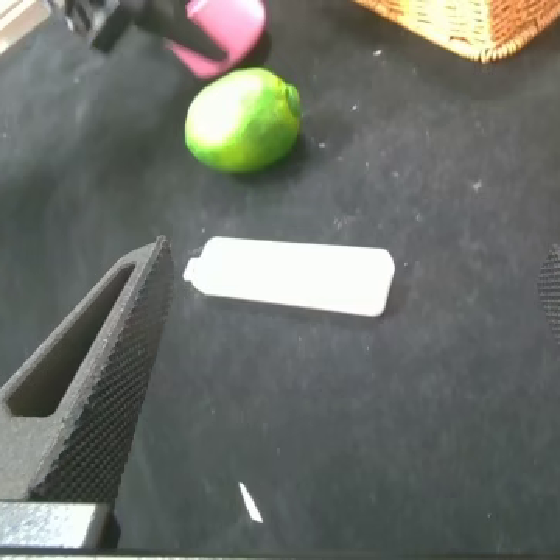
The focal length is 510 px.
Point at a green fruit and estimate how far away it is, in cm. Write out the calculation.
Location: (245, 114)
Opposite edges: (187, 120), (299, 120)
Size in the image = 299 - 187 = 112 px
Actual size: about 7.5 cm
Distance from the camera = focal length * actual size / size in the image = 510 * 7.5 / 112 = 34.2 cm
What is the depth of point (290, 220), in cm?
33.3
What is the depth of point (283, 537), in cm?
23.8
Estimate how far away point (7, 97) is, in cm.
58.1
